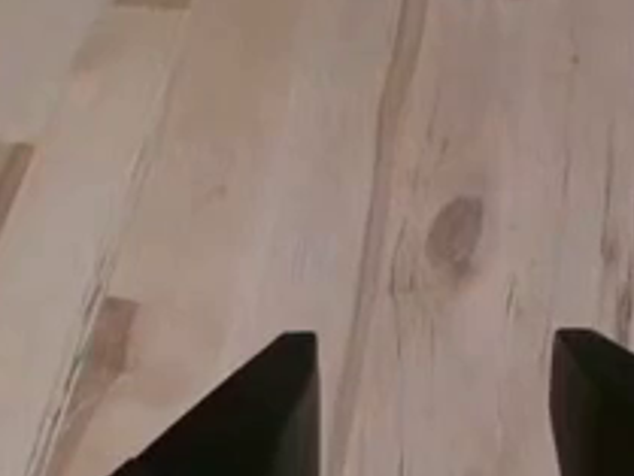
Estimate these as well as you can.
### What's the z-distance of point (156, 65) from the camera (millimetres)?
I'd say 380 mm.

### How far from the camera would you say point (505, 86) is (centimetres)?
Approximately 35.7 cm.

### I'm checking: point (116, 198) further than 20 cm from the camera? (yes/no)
Yes.

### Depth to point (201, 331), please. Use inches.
Approximately 12.6 in.

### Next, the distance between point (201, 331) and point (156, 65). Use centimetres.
approx 11.7 cm

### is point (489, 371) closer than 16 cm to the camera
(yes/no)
No.

